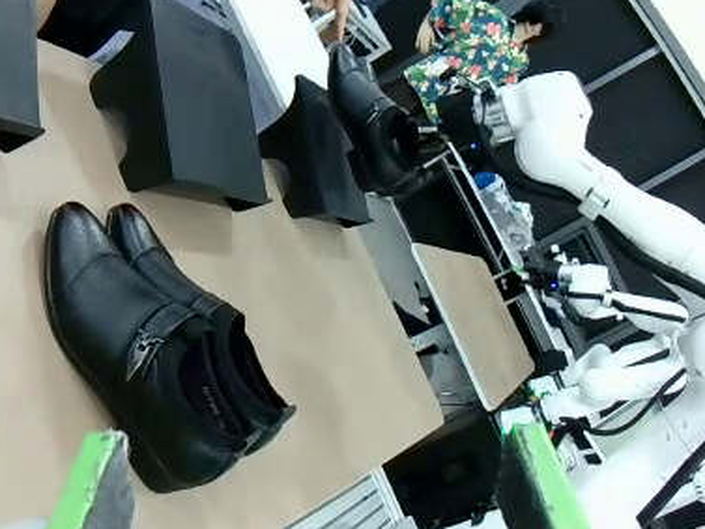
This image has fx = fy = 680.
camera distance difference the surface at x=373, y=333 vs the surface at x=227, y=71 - 31cm
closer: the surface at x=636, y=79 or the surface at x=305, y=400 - the surface at x=305, y=400
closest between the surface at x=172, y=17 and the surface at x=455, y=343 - the surface at x=172, y=17
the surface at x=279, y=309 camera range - 90cm
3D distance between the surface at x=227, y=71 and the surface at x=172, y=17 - 12cm
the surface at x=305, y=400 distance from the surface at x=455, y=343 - 131cm
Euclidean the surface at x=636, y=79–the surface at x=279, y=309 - 468cm
